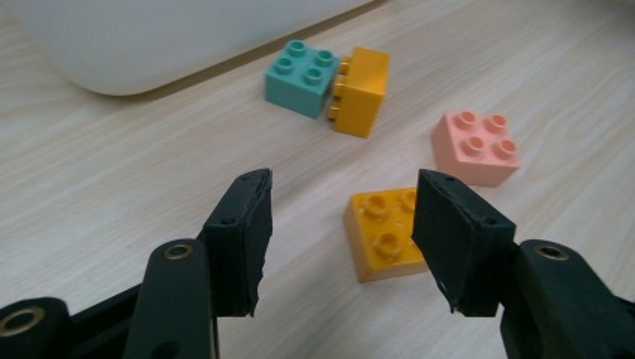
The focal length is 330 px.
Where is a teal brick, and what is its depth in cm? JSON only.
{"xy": [303, 71], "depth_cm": 16.6}
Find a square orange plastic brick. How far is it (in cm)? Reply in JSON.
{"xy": [475, 147], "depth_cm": 15.4}
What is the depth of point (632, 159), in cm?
18.9
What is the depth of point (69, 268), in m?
0.121
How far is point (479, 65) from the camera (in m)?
0.221
